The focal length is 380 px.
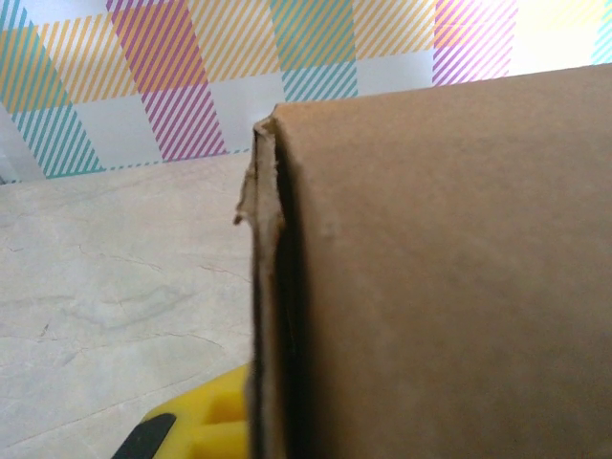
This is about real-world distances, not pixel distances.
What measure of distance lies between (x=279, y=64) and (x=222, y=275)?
0.899 feet

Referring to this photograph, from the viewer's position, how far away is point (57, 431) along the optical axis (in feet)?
0.64

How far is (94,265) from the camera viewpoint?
313 mm

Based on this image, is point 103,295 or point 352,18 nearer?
point 103,295

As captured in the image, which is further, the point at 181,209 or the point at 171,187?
the point at 171,187

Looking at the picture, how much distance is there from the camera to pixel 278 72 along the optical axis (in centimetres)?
43.6

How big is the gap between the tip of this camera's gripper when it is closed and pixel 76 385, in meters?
0.19

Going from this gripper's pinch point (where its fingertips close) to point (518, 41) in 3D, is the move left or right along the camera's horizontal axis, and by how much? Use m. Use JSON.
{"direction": "right", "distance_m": 0.241}

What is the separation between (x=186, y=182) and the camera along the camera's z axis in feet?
1.36

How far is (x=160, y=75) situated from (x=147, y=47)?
0.03 meters

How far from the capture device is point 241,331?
0.23 m

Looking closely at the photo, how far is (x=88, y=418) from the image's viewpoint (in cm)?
20.0

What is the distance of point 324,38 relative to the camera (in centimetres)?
41.5

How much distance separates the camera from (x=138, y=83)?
1.464ft

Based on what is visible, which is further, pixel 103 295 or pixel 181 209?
pixel 181 209

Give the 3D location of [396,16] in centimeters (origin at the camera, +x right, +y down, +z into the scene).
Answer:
(10.3, -23.1, 40.1)

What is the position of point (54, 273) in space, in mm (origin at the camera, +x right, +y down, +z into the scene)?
(-206, 36, 312)

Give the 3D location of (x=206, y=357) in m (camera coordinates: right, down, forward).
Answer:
(-0.056, 0.075, 0.222)

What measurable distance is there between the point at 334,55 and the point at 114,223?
29.8 centimetres

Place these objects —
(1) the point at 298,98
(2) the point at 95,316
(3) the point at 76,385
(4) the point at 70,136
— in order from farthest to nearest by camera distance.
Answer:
(4) the point at 70,136, (1) the point at 298,98, (2) the point at 95,316, (3) the point at 76,385

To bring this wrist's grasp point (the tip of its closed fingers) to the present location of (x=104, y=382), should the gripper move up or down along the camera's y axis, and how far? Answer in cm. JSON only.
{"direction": "down", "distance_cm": 5.4}

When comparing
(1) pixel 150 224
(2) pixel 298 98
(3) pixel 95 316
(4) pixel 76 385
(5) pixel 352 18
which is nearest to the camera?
(4) pixel 76 385

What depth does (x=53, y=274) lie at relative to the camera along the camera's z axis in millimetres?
311

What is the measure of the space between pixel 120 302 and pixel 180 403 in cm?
23.2

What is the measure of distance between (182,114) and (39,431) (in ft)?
1.21

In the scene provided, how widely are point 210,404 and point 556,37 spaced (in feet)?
1.69

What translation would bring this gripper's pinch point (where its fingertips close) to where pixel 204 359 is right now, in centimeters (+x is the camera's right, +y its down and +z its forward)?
(-5.8, 4.1, 12.8)
